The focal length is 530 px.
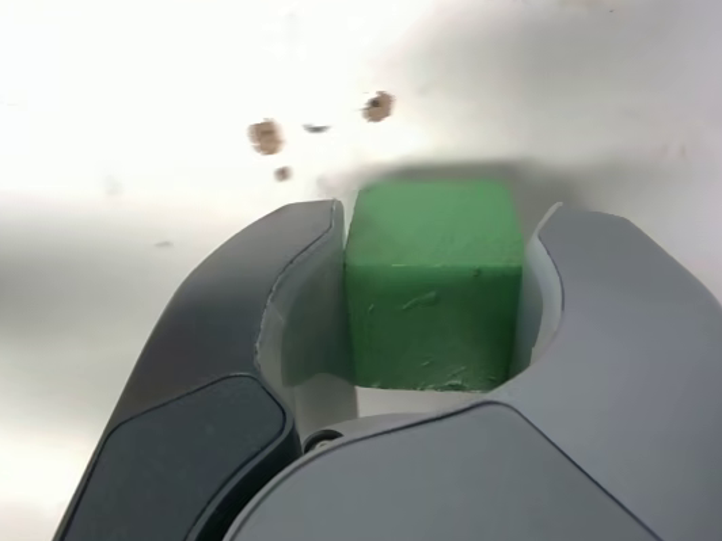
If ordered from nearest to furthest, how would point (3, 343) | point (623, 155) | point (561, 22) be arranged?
point (561, 22) < point (623, 155) < point (3, 343)

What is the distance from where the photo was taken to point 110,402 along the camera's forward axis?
0.268 m

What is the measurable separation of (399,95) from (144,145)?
9.1 cm

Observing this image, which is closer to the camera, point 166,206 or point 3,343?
point 166,206

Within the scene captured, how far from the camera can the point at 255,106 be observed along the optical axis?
17.3 cm

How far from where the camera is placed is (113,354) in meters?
0.248

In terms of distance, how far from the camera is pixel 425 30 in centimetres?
15.6

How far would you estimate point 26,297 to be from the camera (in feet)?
0.756

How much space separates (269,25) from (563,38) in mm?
88

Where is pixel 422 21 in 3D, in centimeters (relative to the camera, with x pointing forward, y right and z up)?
(15.5, 1.8, 7.4)

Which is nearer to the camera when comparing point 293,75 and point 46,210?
point 293,75

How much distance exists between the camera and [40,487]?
322 millimetres

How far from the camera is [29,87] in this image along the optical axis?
0.572ft

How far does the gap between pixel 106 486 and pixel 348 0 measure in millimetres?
141

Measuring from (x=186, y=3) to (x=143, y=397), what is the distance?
0.131 metres

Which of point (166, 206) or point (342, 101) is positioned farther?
point (166, 206)

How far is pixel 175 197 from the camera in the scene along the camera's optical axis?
7.69 inches

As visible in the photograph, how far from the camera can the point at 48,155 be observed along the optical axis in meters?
0.189

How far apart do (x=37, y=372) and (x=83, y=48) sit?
17.1 cm

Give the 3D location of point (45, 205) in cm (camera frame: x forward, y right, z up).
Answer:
(20.1, -12.4, 2.6)

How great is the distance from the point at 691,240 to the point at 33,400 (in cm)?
31.1

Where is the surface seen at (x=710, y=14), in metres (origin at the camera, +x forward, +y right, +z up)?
(0.149, 0.098, 0.072)

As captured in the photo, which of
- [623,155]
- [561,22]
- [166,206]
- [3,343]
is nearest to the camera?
[561,22]
